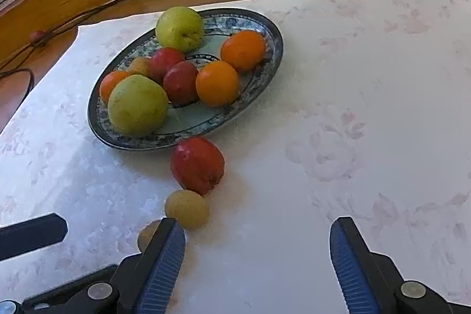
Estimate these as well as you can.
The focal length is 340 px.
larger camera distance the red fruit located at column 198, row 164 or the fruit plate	the fruit plate
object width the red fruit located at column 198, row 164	0.034 metres
